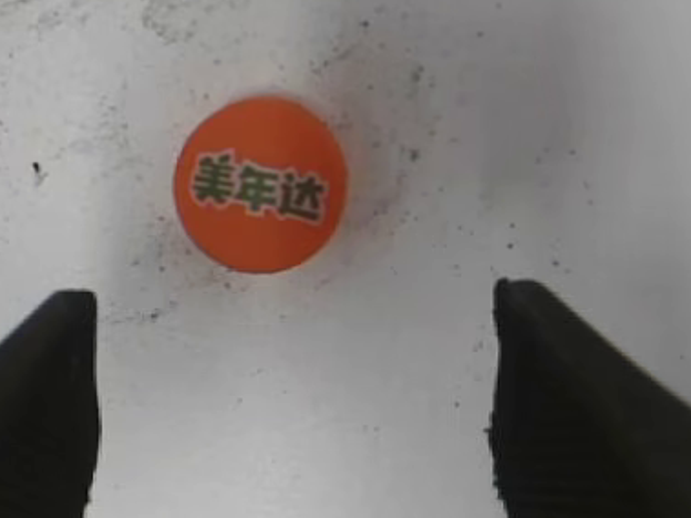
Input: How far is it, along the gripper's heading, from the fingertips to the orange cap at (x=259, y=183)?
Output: 2.9 cm in the pointing direction.
